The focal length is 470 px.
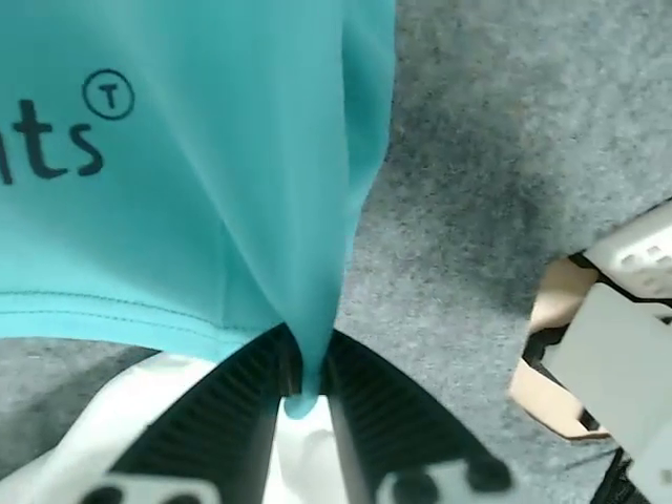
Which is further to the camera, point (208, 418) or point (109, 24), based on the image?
point (109, 24)

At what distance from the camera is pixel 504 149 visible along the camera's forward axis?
17.1cm

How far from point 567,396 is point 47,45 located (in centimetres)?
25.5

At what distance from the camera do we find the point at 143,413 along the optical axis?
0.543 feet

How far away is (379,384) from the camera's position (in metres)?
0.106

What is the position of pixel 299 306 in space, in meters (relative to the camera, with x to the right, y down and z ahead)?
(-0.010, 0.015, 0.131)

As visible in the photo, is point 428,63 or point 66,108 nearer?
point 66,108

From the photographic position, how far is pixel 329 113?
114 millimetres

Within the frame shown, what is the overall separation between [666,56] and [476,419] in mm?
169

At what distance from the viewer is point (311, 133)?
0.116 m

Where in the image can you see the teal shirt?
(210, 158)

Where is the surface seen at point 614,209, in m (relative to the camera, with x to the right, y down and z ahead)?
(0.113, -0.018, 0.191)

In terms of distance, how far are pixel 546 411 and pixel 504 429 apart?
0.024 meters

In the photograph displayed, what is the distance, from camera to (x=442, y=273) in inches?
7.45

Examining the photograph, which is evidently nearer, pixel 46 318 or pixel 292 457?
pixel 46 318

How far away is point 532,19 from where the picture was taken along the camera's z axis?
6.06 inches

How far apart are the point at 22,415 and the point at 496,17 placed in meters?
0.217

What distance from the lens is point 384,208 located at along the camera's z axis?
0.172 m
